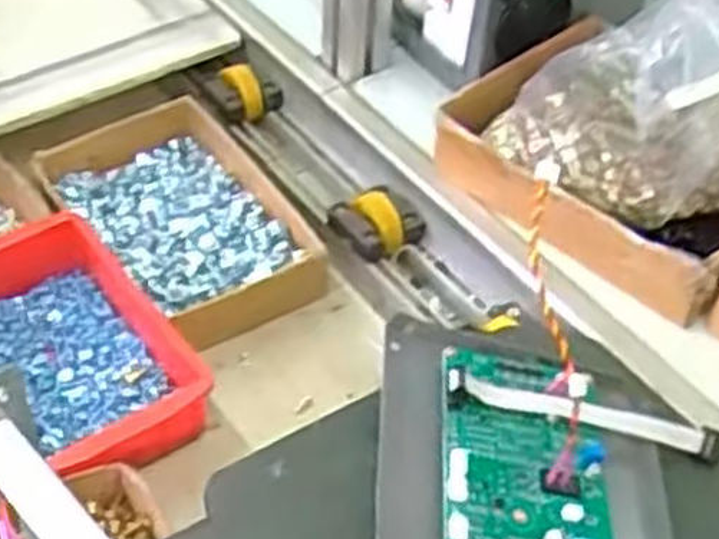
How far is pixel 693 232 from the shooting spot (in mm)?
742

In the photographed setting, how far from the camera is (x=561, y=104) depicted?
0.76 meters

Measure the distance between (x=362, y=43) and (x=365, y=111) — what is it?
0.171 ft

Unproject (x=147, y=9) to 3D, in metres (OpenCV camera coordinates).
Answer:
(-0.181, -0.221, 0.951)

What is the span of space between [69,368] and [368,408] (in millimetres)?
236

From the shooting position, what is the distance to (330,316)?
2.662 ft

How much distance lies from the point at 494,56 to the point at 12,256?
37.9 centimetres

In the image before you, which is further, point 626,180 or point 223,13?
point 223,13

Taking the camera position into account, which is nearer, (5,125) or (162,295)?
(162,295)

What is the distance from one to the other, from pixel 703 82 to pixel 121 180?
43.5 centimetres

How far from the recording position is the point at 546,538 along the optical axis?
1.790 ft

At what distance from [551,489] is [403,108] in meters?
0.42

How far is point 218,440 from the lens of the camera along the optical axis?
74.7cm

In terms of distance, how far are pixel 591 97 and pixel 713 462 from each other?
0.917 ft

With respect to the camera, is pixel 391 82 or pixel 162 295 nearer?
pixel 162 295

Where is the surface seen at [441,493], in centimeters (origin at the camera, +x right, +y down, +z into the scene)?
(4.1, 11.3, 55.8)

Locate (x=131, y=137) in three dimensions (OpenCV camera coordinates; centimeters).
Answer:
(-18.2, -10.5, 88.2)

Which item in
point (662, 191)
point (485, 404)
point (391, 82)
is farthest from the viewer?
point (391, 82)

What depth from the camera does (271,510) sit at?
1.943ft

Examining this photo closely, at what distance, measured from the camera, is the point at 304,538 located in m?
0.58

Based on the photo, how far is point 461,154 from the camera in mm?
770

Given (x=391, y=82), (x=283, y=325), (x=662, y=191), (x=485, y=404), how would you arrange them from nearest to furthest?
(x=485, y=404)
(x=662, y=191)
(x=283, y=325)
(x=391, y=82)

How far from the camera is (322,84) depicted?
88.8 cm
